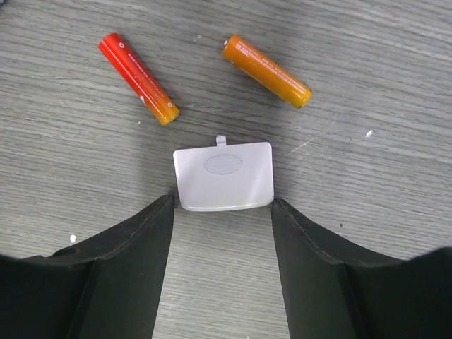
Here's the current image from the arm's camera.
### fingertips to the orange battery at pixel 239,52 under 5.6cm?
No.

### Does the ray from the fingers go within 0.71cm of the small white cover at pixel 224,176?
No.

